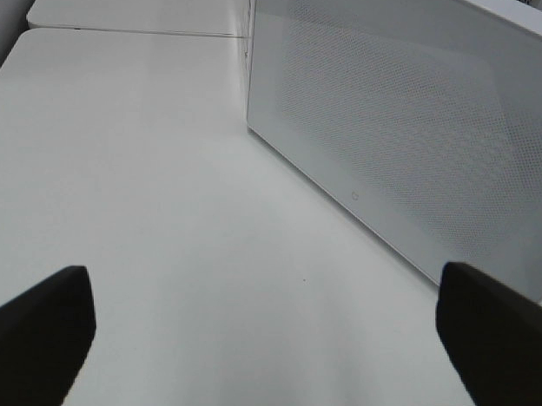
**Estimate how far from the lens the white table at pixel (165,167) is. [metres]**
I'd say 0.497 m.

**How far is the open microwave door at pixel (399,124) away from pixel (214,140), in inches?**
9.9 in or so.

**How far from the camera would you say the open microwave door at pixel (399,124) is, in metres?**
Close to 0.353 m.

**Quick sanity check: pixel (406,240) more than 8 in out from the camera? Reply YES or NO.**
YES

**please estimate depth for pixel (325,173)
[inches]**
I'd estimate 18.2 in.

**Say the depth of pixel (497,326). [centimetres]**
9.7 cm, roughly.

